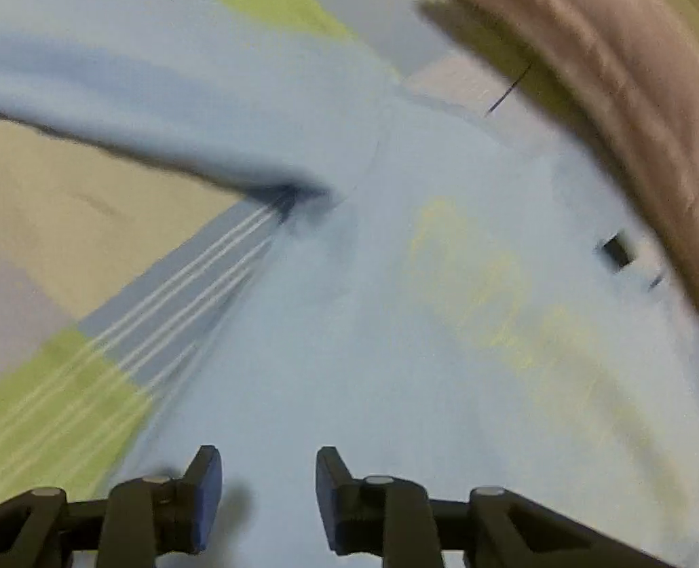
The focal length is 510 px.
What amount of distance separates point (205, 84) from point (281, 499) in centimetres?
23.4

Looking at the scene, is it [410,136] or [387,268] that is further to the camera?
[410,136]

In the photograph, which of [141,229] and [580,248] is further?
[580,248]

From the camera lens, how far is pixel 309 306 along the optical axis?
26.1cm

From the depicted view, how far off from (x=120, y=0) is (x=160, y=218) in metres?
0.18

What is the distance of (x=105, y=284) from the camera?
0.21 meters

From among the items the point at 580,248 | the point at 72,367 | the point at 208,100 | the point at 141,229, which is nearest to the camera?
the point at 72,367

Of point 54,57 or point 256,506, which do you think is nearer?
point 256,506

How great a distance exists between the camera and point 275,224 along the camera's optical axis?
0.27 m

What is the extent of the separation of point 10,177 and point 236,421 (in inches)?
6.31

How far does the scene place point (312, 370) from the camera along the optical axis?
0.24 m

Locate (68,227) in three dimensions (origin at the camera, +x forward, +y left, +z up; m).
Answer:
(0.209, 0.127, 0.029)

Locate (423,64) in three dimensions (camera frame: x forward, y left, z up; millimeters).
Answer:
(431, -72, 200)

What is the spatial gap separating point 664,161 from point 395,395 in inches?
17.08

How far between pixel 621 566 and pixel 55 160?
0.27m

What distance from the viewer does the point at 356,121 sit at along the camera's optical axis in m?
0.34

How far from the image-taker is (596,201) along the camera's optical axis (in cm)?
48.8

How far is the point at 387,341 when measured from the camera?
0.908 ft

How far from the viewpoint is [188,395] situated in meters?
0.21

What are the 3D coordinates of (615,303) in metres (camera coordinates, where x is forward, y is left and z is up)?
(0.433, -0.251, -0.010)

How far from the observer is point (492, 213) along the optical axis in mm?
383

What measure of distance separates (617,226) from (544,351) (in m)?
0.24

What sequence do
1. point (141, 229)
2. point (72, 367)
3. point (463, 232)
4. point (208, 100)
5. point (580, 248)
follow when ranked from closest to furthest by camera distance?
point (72, 367) → point (141, 229) → point (208, 100) → point (463, 232) → point (580, 248)
